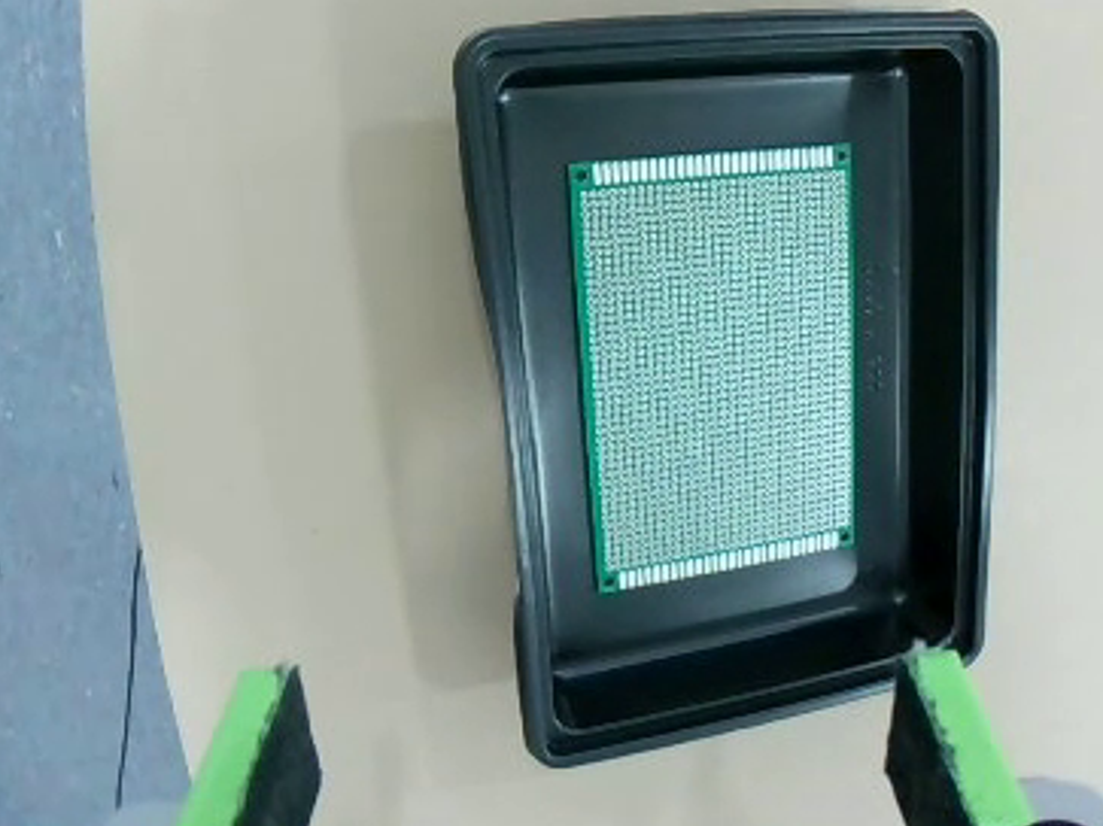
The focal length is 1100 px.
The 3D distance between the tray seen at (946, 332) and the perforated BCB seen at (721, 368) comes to 63 millimetres.
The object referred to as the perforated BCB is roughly 119 millimetres long.
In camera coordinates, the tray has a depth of 290 millimetres.
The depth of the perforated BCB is 296 millimetres.
